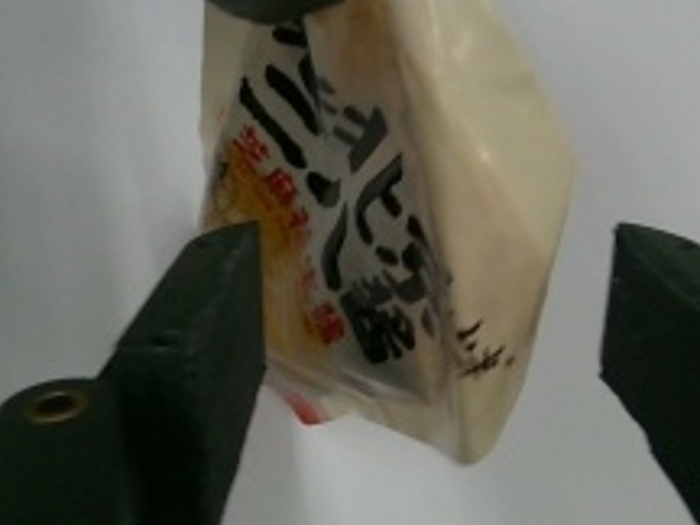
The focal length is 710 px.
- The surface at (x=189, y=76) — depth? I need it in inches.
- Roughly 10.5 in
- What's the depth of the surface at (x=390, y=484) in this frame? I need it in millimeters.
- Roughly 222 mm
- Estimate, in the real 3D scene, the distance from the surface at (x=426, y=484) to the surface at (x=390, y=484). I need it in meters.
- Roughly 0.011 m
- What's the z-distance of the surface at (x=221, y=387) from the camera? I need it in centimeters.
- Roughly 7.8 cm
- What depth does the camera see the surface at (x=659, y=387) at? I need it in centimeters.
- Roughly 8.5 cm
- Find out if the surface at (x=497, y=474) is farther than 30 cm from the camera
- No
